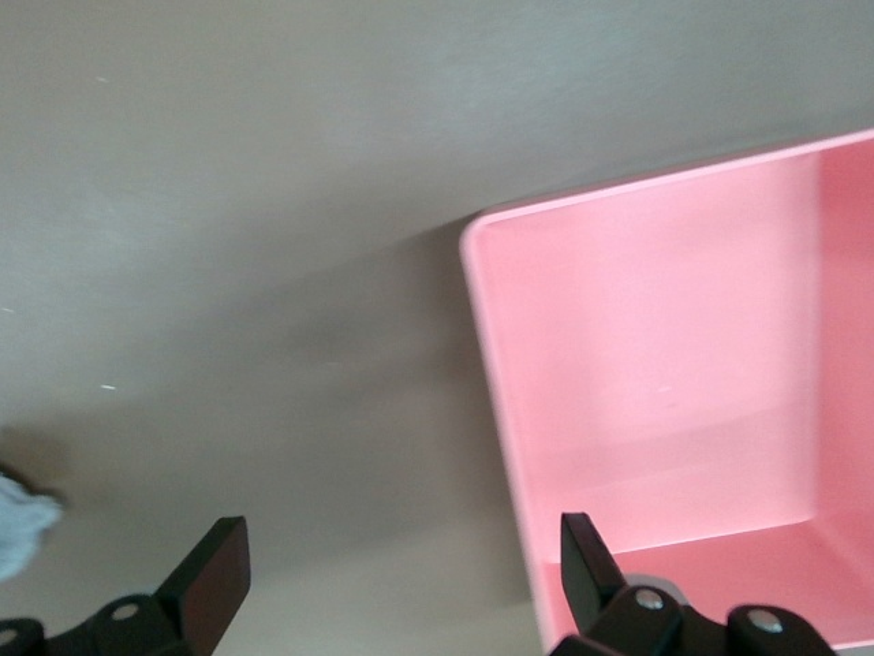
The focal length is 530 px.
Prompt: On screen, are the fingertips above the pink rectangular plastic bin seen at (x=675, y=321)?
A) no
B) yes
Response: A

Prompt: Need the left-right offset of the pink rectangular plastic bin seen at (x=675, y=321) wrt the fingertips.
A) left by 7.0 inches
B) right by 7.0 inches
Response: B

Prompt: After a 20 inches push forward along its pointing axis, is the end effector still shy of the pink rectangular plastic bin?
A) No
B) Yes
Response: A

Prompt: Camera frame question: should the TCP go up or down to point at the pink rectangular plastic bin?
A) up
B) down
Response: A

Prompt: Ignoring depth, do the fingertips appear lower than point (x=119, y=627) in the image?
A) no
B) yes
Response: A

